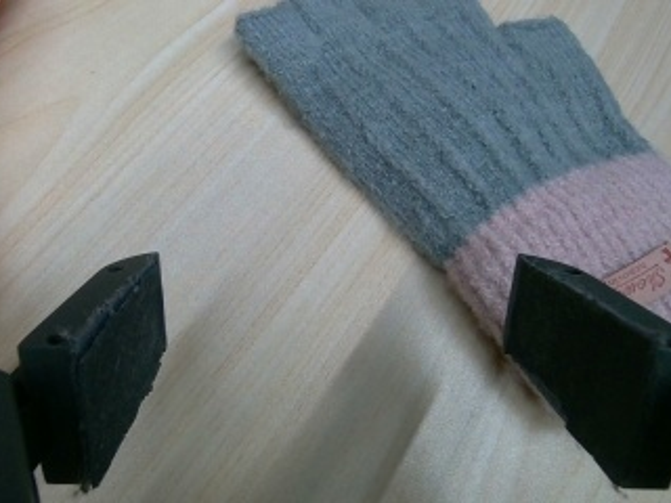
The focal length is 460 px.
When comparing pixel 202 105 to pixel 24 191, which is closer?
pixel 24 191

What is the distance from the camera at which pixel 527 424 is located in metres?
0.12

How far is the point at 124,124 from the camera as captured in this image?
0.435 feet

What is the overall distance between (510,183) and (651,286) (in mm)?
44

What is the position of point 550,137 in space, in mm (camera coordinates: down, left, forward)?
(-35, -65, 145)

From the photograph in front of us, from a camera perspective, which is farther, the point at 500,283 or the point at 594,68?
the point at 594,68

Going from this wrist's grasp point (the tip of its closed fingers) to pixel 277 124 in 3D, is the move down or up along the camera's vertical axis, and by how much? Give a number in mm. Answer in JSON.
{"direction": "up", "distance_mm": 48}

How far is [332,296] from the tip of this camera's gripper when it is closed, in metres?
0.01

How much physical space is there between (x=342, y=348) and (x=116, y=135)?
9.1 centimetres

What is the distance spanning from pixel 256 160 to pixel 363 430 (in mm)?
82

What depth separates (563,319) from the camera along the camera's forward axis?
0.263 ft

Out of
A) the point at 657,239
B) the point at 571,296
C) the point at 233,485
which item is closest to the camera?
the point at 571,296

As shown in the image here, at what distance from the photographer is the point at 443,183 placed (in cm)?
13.1

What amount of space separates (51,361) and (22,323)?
63mm

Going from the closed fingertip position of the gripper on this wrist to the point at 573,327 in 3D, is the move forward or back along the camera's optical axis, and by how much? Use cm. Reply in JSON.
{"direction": "back", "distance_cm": 3.6}

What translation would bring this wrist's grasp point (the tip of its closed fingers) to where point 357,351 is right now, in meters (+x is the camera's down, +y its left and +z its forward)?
(0.019, -0.006, 0.007)

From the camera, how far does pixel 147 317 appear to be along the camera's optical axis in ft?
0.27

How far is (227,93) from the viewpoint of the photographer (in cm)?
14.4

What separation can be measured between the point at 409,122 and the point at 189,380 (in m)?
0.10

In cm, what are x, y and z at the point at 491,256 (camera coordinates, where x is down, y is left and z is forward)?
(0.1, -4.1, 12.3)

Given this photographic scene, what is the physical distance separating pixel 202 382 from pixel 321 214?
57mm

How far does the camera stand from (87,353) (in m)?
0.06

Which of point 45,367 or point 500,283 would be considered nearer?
point 45,367

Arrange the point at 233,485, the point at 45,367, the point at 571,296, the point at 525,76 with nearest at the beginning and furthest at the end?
the point at 45,367 → the point at 571,296 → the point at 233,485 → the point at 525,76

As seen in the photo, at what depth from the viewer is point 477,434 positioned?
11.9cm

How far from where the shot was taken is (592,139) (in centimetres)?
15.4

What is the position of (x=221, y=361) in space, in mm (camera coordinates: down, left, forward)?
(28, 29, 113)
